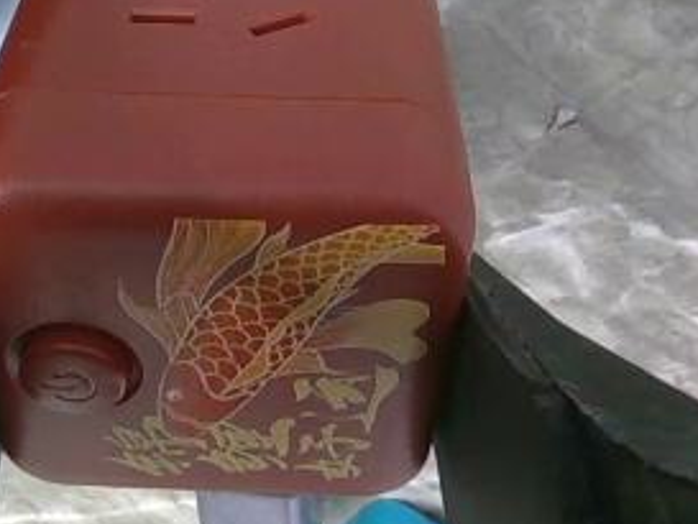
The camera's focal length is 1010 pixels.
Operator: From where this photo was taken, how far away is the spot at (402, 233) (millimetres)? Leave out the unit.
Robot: 104
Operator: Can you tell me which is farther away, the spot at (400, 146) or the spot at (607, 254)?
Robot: spot at (607, 254)
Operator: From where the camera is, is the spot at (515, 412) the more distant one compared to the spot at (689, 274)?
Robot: Nope.
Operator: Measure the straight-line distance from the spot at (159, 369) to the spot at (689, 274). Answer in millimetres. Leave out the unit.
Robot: 144
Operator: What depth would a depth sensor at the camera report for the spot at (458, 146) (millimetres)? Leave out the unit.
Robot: 111
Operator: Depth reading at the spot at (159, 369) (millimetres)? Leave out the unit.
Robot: 117
